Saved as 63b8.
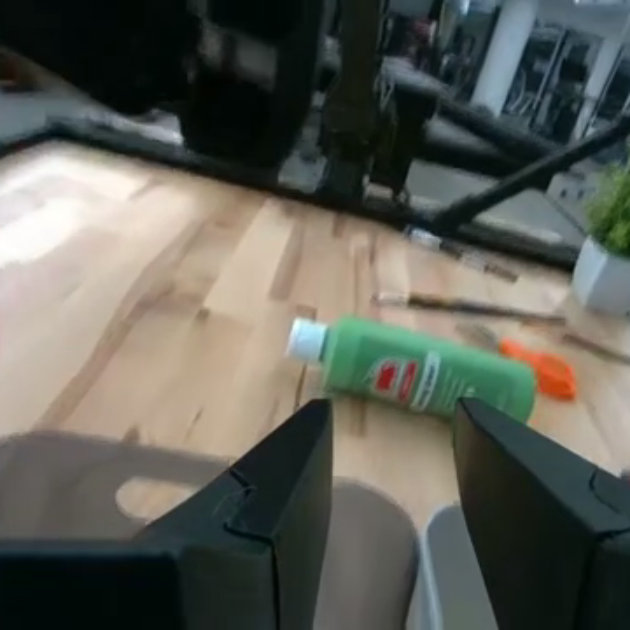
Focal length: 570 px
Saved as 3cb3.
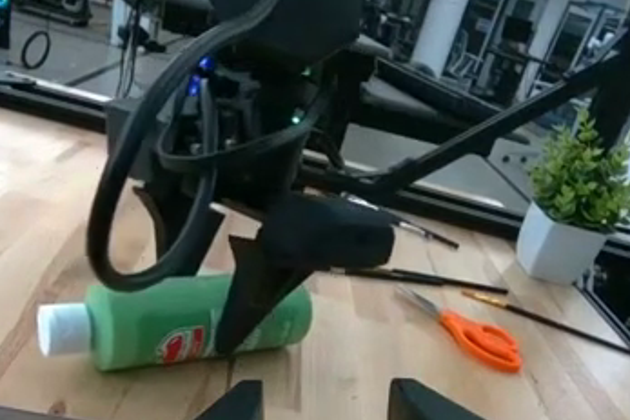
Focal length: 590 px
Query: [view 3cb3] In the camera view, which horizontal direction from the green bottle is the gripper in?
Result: Right
